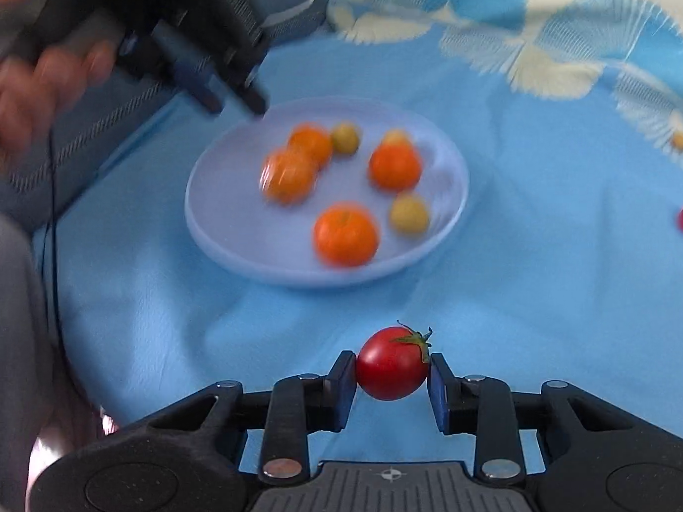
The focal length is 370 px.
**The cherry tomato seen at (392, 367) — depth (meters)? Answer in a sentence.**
From the viewpoint of this photo, the cherry tomato seen at (392, 367) is 0.125m away.

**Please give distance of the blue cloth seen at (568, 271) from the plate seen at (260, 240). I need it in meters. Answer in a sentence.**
The plate seen at (260, 240) lies at a distance from the blue cloth seen at (568, 271) of about 0.201m.

